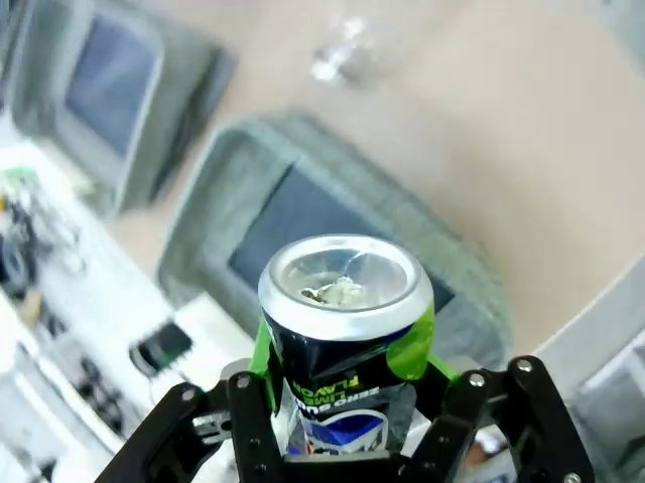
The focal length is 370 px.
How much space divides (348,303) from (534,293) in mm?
295

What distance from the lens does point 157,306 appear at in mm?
662

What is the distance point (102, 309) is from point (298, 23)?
0.72 meters

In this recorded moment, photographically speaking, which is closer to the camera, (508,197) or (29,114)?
(508,197)

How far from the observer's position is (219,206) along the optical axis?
0.36m

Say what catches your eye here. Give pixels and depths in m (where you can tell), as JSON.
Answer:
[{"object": "dark can", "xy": [343, 303]}, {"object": "basket", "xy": [213, 226], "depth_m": 0.379}]

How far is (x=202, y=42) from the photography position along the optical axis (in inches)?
12.19

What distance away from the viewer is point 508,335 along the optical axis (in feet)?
0.78

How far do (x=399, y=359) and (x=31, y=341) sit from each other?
101.7 cm

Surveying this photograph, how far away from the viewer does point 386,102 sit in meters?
0.31

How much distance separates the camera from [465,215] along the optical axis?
322 millimetres

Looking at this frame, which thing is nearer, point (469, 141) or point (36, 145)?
point (469, 141)

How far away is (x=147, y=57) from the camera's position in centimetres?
36.4

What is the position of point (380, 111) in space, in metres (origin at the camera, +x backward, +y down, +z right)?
(-0.318, -0.127, 0.052)

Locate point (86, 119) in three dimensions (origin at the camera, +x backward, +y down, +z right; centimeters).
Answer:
(-41.5, -18.2, -33.0)

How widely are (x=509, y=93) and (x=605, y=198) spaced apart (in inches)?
5.38

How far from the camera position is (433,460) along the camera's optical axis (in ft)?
0.23
